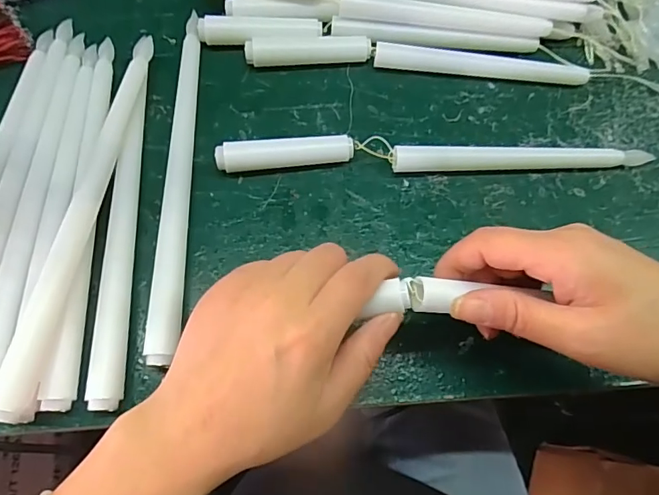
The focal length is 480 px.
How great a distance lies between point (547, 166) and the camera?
0.323 metres

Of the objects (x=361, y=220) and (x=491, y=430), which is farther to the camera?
(x=491, y=430)

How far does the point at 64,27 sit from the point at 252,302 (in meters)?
0.277

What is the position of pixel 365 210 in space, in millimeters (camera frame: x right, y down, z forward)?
(23, -24, 311)

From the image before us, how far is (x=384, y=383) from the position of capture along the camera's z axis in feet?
0.907

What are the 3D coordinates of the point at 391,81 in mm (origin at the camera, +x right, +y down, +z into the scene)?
(44, -118, 342)

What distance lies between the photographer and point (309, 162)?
0.310 m

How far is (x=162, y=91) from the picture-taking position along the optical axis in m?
0.332

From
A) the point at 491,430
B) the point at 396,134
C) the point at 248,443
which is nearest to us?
the point at 248,443

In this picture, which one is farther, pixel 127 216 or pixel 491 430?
pixel 491 430

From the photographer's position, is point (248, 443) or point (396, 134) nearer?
point (248, 443)

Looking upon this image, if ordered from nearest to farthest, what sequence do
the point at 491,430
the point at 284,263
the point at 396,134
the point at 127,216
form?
the point at 284,263
the point at 127,216
the point at 396,134
the point at 491,430

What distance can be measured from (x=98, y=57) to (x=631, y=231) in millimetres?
378

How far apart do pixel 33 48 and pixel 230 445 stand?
309 millimetres

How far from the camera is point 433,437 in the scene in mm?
470

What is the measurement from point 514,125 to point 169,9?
0.267 metres

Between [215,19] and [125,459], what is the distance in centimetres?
28.4

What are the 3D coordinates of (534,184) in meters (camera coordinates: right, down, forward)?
(0.135, -0.042, 0.320)

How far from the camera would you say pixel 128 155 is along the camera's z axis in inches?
11.93

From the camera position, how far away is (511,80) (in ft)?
1.135

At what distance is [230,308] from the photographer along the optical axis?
0.688 feet

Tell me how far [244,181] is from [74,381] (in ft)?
0.514

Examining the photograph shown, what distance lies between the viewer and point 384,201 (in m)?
0.313
